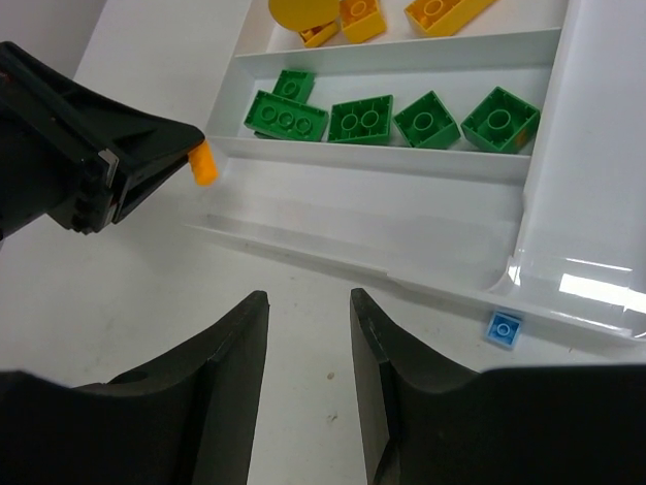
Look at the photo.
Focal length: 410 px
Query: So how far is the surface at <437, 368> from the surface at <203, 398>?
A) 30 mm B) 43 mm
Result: B) 43 mm
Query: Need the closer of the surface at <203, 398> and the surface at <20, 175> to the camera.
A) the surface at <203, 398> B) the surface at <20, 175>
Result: A) the surface at <203, 398>
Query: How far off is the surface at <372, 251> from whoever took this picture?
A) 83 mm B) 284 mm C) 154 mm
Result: B) 284 mm
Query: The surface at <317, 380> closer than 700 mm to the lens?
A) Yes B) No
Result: A) Yes
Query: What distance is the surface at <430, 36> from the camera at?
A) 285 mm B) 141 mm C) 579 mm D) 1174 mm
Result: A) 285 mm
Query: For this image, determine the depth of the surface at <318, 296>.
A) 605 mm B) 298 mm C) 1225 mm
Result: B) 298 mm
